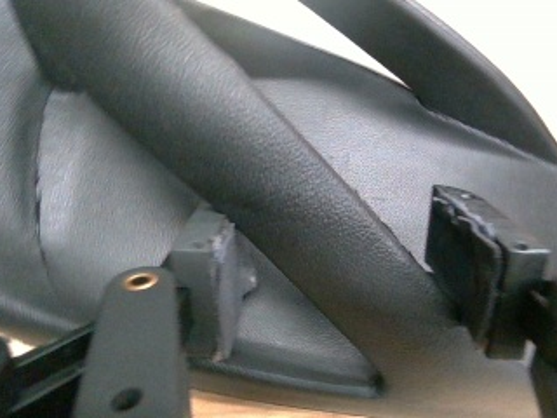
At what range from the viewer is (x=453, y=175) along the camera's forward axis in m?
0.152

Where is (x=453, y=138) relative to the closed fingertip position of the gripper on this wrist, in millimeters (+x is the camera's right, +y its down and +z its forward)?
(60, -33, 49)

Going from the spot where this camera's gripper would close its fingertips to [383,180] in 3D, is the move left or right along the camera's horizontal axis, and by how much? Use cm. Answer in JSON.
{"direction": "right", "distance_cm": 2.4}

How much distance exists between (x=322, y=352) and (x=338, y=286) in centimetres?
2.6

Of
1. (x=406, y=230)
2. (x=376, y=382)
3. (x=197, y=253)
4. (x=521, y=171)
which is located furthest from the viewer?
(x=521, y=171)

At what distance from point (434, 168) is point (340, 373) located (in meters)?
0.094

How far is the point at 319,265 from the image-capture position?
8.4cm

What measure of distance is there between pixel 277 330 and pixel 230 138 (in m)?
0.053

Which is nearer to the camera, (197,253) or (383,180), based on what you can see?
(197,253)

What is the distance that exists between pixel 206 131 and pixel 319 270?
0.129 feet

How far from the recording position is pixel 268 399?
96mm

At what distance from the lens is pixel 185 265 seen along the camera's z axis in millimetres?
76

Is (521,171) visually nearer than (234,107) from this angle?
No

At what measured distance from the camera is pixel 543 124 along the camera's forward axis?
162 mm

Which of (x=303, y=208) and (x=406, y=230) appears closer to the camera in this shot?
(x=303, y=208)

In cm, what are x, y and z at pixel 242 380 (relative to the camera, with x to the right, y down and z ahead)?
(-0.9, 4.2, 9.4)

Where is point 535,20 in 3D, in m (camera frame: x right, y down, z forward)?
(0.134, -0.099, 0.188)

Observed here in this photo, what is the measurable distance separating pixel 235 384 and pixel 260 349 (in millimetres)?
10

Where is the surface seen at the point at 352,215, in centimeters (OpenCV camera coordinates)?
(1.6, 0.1, 8.1)

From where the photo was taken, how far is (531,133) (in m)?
0.161

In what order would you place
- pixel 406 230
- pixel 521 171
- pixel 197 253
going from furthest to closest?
1. pixel 521 171
2. pixel 406 230
3. pixel 197 253

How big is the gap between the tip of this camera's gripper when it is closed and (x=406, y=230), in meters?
0.037

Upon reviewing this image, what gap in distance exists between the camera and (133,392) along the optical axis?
51mm

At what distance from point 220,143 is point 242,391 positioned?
0.061 meters

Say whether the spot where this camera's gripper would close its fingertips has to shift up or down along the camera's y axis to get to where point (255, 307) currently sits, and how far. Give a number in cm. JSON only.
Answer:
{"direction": "down", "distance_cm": 2.5}

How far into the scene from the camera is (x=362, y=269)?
8.3 centimetres

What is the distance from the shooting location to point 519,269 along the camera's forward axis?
70 millimetres
